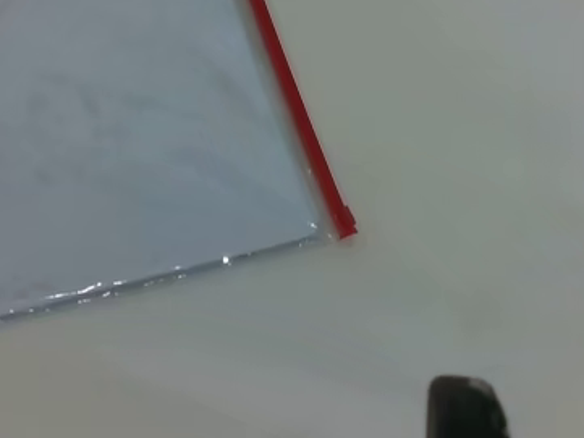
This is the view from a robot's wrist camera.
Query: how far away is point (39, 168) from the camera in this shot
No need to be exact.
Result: 0.54 metres
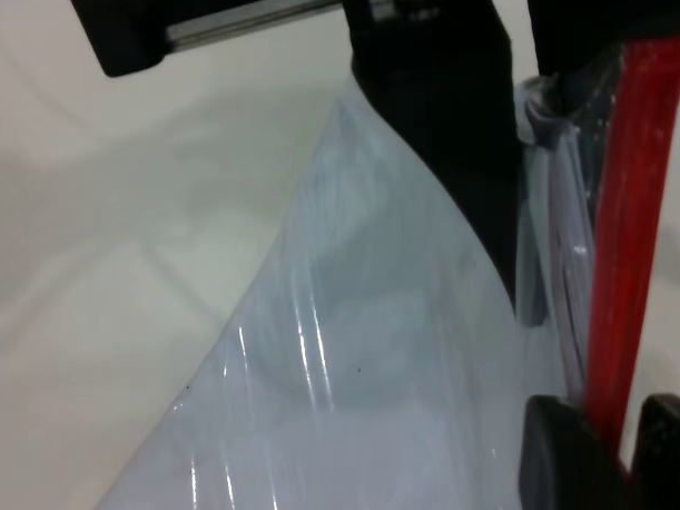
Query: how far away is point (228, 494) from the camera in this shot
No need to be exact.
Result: 0.28 metres
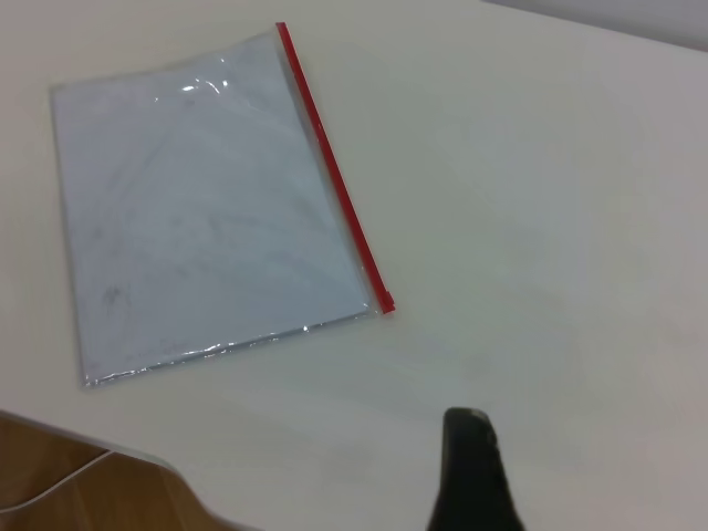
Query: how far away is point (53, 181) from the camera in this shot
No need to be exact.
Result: 0.58 metres
